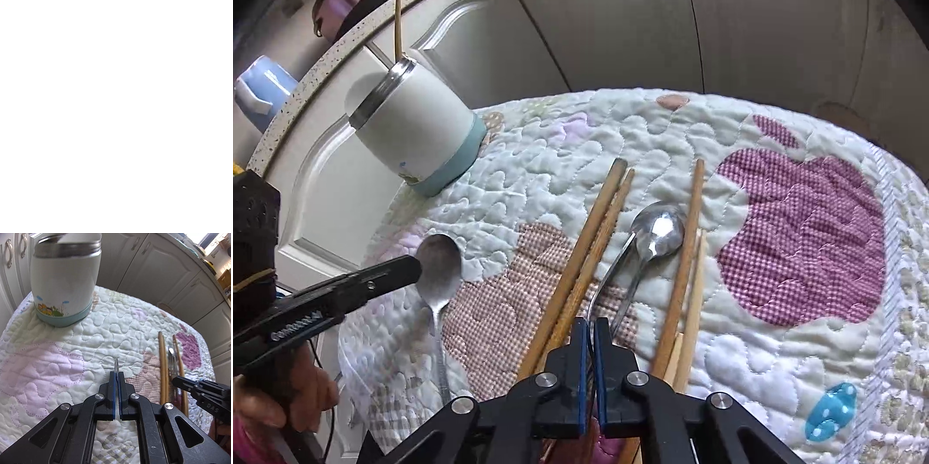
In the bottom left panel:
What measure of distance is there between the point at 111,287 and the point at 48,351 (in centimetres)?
79.1

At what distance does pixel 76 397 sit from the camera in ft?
0.42

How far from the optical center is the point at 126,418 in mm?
69

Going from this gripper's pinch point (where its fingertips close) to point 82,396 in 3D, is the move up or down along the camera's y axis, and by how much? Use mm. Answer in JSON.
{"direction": "down", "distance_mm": 27}

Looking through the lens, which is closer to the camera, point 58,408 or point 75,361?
point 58,408

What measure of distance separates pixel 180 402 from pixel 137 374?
0.12 metres

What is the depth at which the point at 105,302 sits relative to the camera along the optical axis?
0.21 meters

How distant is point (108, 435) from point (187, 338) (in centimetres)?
31.2

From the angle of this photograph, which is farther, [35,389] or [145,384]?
[145,384]

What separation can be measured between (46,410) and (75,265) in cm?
17.2

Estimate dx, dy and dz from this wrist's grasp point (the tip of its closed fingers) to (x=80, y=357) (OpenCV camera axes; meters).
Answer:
(-0.049, -0.023, 0.020)

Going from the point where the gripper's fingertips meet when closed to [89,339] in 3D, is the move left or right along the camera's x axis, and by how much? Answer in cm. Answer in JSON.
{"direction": "left", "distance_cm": 3.9}

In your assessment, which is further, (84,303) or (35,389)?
(84,303)

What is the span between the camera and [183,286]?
635 millimetres

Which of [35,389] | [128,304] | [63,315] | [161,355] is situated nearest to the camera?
[35,389]

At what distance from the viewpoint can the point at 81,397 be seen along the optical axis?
129 mm

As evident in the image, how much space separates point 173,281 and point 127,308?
710mm

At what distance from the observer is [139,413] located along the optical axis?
0.207 feet

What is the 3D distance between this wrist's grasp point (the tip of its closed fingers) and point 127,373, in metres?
0.04

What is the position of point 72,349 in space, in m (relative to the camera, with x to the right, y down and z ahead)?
(-0.063, 0.001, 0.151)

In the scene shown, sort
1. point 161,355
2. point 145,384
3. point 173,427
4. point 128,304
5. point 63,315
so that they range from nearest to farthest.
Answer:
point 173,427, point 63,315, point 145,384, point 161,355, point 128,304

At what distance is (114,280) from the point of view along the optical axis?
69.7 cm

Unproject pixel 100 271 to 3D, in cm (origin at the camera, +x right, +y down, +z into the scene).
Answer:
(-10.7, -54.6, 62.8)

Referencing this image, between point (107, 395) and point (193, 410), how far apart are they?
0.25m

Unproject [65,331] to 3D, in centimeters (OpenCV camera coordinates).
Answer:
(-7.8, -2.7, 15.9)

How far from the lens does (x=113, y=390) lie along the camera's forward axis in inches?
3.57

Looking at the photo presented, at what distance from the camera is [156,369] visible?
7.44 inches
